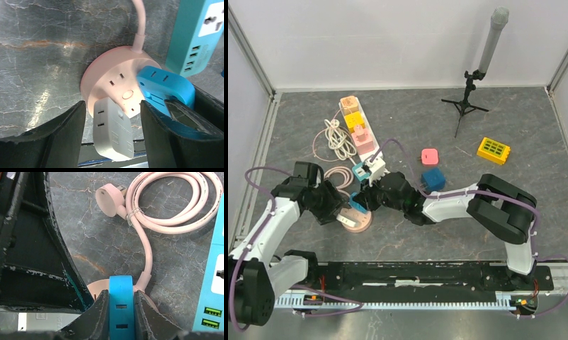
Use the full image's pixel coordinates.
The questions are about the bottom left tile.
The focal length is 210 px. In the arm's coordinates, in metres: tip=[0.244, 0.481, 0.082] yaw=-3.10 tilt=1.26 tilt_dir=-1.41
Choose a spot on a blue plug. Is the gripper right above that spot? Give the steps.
Blue plug: at (121, 323)
Going straight down, the gripper lands at: (122, 294)
Offset right in the picture ≈ 0.006 m
Offset up in the picture ≈ -0.022 m
Picture right, in the arm's axes = (cos(yaw), sin(yaw)) = (cos(-3.10), sin(-3.10)) = (-0.999, -0.042)
Picture up, in the arm's axes = (-sin(yaw), cos(yaw)) = (0.042, -0.999)
Move = offset right × picture right + offset up × picture up = 0.006 × (-0.999, -0.042) + (-0.022) × (0.042, -0.999) = (-0.007, 0.022) m
New position = tip + move = (0.244, 0.481) + (-0.007, 0.022) = (0.237, 0.503) m
Distance to move = √((-0.007)² + 0.022²) = 0.023 m
Lined up (within 0.02 m)? 0.023 ≥ 0.02, so no
